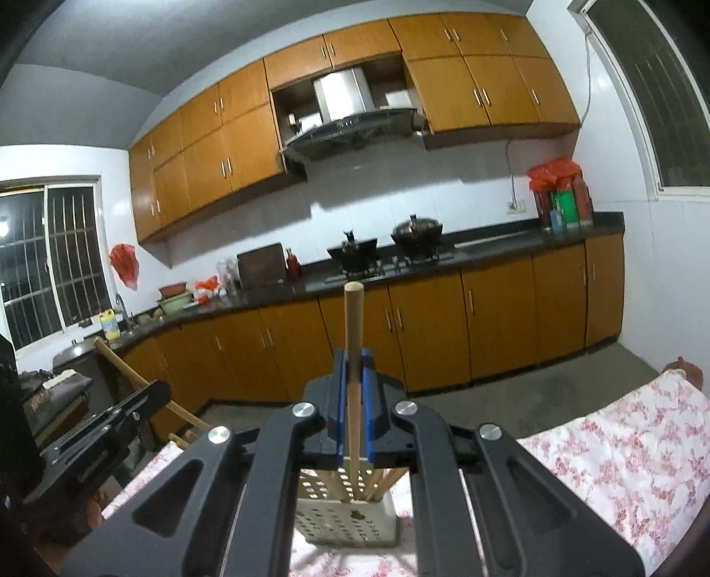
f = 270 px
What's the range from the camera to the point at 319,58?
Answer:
1.31 m.
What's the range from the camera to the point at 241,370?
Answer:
1.69 m.
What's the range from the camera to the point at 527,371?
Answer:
1.37 m.
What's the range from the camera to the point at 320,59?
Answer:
1.31 m.
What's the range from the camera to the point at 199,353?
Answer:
1.74 m.
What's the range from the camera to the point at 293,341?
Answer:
1.55 m.
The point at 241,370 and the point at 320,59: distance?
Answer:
2.17 m.
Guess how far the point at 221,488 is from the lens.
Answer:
0.05 m.
